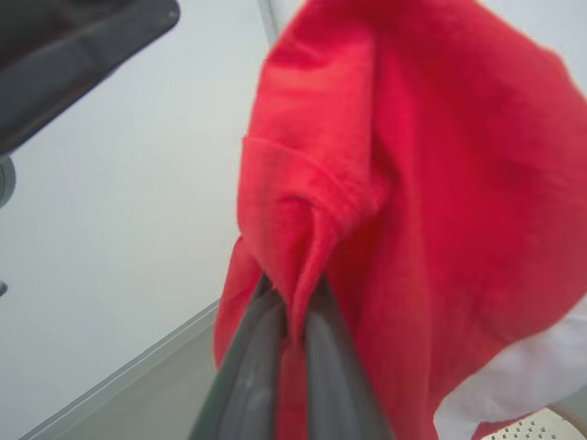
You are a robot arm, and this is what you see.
**Question:** Work out how much farther pixel (154, 352) lies from the camera than pixel (59, 343) does. Use a full sentence.
**Answer:** The depth gap between pixel (59, 343) and the farther pixel (154, 352) is 4.2 in.

**Question:** From the camera, how far is pixel (149, 278)? Use a full sentence.
**Answer:** By my estimate, pixel (149, 278) is 28.6 in from the camera.

**Question:** distance from camera to pixel (183, 401)? Use a full sentence.
**Answer:** Pixel (183, 401) is at a depth of 25.5 in.

**Question:** Depth reading at pixel (180, 289)? Use a full sentence.
**Answer:** From the viewpoint of this photo, pixel (180, 289) is 30.0 in away.

**Question:** depth of pixel (254, 24)
Use a full sentence.
**Answer:** From the lens, pixel (254, 24) is about 29.4 in away.

**Question:** From the camera, how far is pixel (214, 38)? Use a full sentence.
**Answer:** Pixel (214, 38) sits 27.6 in from the camera.

